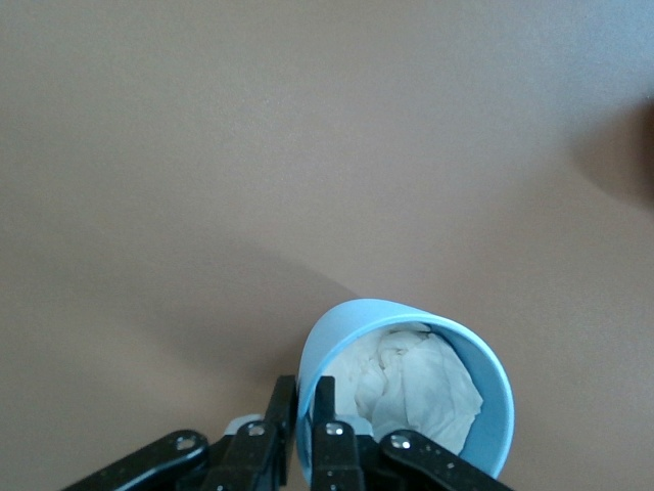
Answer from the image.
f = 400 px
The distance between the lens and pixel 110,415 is 0.23 metres.
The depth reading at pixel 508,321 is 0.25 metres.
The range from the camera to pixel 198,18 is 0.23 metres.
